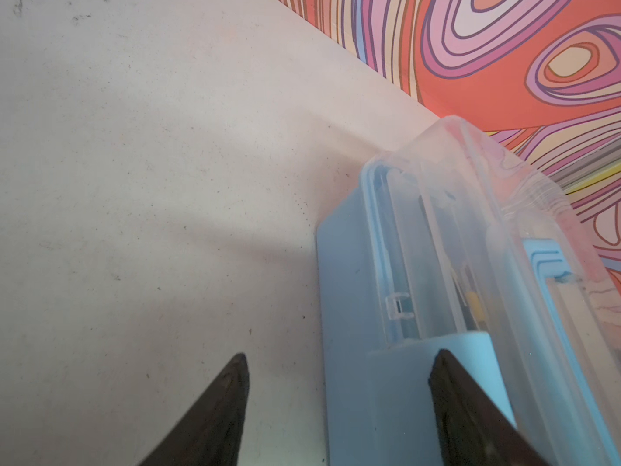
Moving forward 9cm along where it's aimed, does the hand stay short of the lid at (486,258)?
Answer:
No
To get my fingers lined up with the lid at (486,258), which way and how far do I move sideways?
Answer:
Right 2.5in
